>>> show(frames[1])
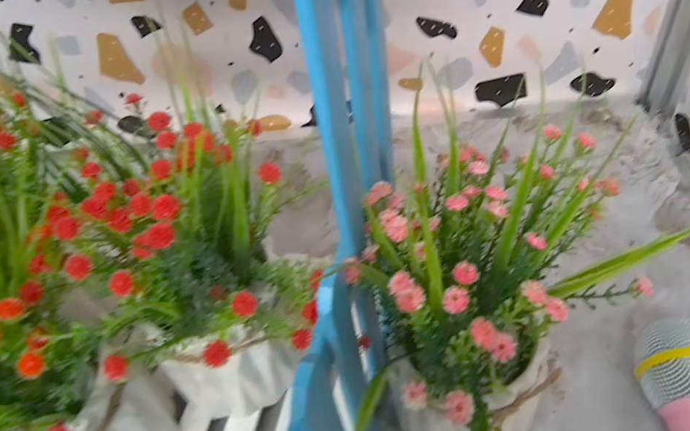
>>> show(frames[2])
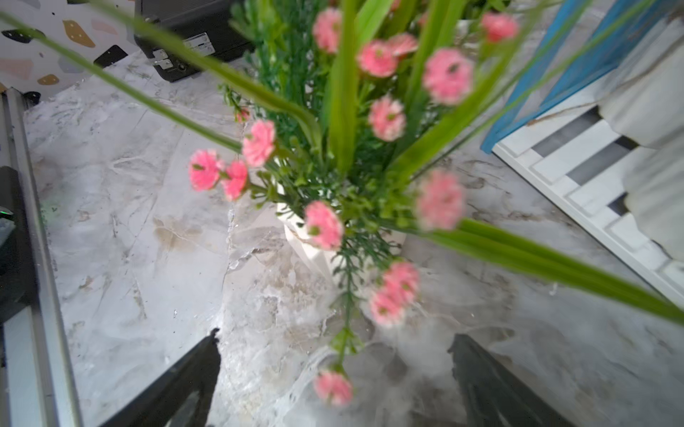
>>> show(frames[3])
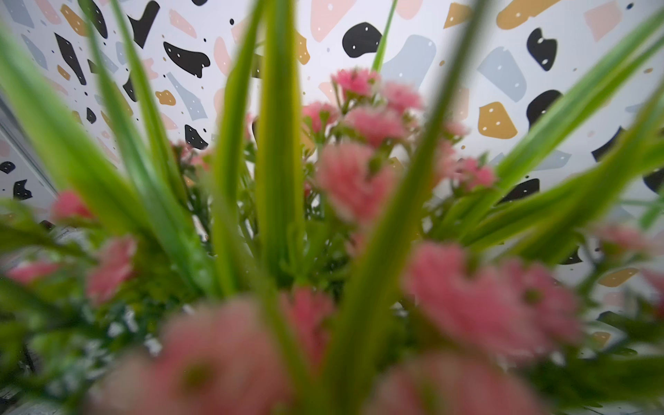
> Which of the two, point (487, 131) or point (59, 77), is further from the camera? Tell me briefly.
Point (59, 77).
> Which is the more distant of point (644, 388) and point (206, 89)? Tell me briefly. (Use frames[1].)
Point (206, 89) is farther.
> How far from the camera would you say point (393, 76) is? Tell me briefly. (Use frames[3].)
It's 22.4 cm away.
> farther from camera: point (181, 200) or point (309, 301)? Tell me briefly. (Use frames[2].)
Point (181, 200) is more distant.
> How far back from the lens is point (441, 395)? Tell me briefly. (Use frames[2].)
15.0 cm from the camera.
